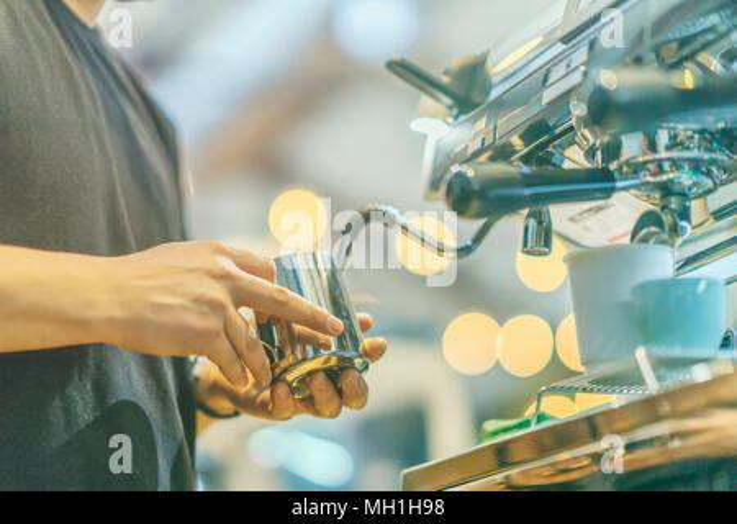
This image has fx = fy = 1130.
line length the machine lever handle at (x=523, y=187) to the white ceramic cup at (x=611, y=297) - 161 mm
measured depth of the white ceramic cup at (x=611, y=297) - 974 mm
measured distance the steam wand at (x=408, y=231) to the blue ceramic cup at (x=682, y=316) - 275 mm
